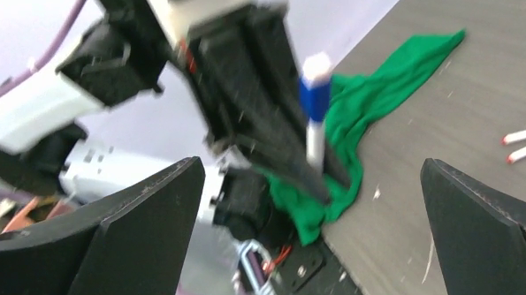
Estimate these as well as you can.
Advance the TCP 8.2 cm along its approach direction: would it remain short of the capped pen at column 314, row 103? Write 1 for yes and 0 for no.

0

